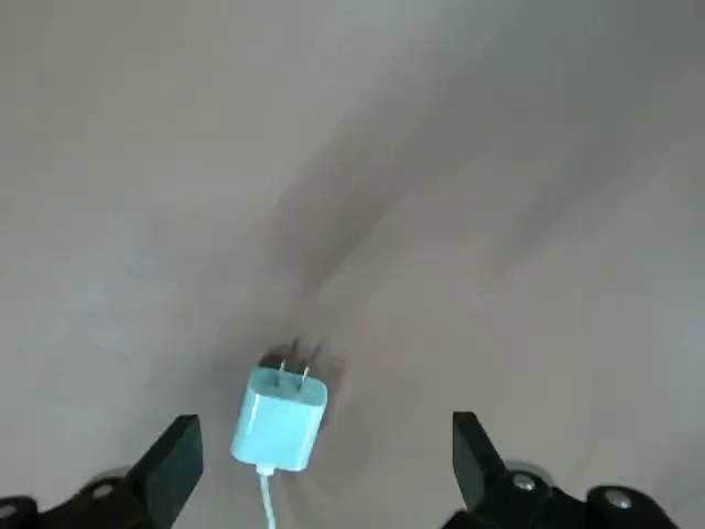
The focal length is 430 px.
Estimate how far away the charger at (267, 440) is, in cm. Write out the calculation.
Actual span ≈ 4.1 cm
Endpoints: (236, 431), (310, 453)
Span in pixels = √((310 − 236)² + (453 − 431)²) = 77 px
Distance = focal length × actual span ÷ span in pixels = 430 × 4.1 ÷ 77 = 22.9 cm
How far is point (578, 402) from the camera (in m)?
0.266
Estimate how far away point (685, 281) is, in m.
0.246
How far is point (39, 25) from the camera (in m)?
0.183
